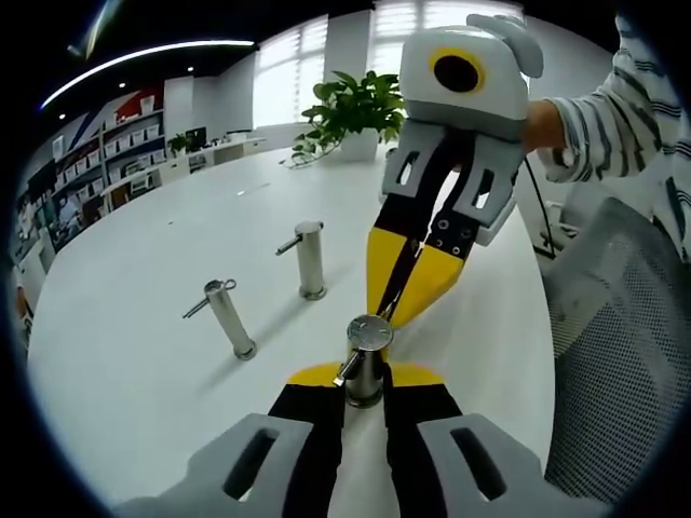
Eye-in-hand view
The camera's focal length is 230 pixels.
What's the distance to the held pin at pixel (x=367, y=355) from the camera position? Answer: 9.1 centimeters
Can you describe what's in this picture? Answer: Two grippers with yellow tips work on a metal pin on a white table, with other pins standing nearby and an office with shelves and plants behind.
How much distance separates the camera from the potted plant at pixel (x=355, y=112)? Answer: 64.6 centimeters
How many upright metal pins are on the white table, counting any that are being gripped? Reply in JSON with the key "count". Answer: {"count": 3}
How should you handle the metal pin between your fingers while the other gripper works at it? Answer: Hold it firmly upright and keep still.
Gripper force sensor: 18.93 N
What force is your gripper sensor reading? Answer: My gripper force sensor reads 18.93 N.
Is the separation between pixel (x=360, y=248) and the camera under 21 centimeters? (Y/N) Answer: N
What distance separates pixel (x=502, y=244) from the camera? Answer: 30.6 centimeters
